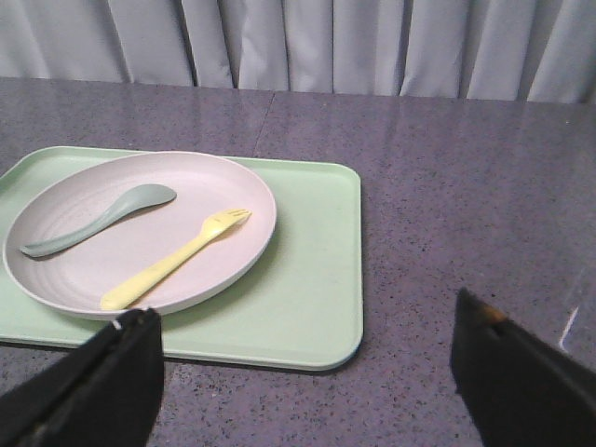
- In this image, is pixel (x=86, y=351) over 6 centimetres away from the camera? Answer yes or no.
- Yes.
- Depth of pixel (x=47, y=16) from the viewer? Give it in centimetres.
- Its depth is about 69.9 centimetres.
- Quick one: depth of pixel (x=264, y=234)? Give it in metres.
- Pixel (x=264, y=234) sits about 0.402 metres away.
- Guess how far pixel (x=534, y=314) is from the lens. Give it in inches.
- Close to 14.2 inches.
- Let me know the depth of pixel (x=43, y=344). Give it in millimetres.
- That's 328 millimetres.
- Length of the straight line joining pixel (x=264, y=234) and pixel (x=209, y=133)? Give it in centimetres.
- About 24.9 centimetres apart.
